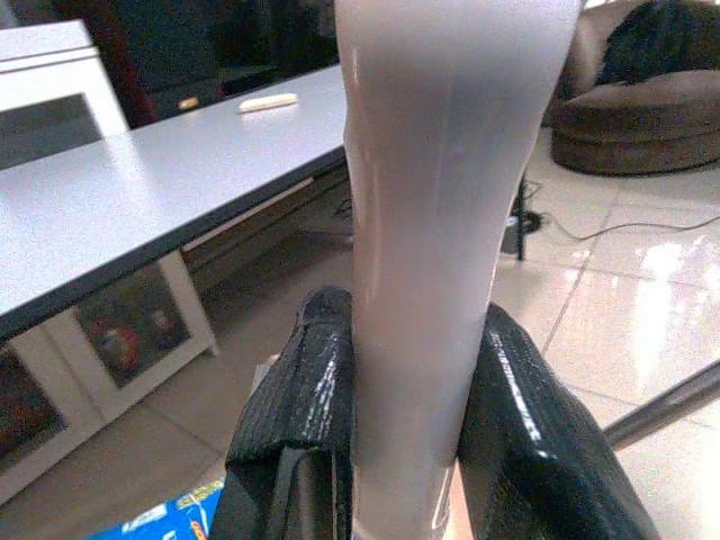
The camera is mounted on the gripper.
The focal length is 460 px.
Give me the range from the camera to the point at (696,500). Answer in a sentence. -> Along the camera's viewing axis, the point at (696,500) is 77.2 cm out.
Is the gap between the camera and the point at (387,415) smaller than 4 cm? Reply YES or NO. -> NO
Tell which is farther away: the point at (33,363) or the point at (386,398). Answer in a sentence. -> Comparing how far the point at (33,363) and the point at (386,398) are from the camera, the farther is the point at (33,363).
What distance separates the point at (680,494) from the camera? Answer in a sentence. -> The camera's distance to the point at (680,494) comes out to 78.2 cm.
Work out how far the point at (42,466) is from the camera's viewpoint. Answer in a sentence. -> The distance between the lens and the point at (42,466) is 100.5 cm.
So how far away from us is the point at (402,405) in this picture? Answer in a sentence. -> Measured from the camera, the point at (402,405) is 7.2 cm away.
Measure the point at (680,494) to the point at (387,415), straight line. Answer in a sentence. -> As the crow flies, the point at (680,494) to the point at (387,415) is 95.8 cm.
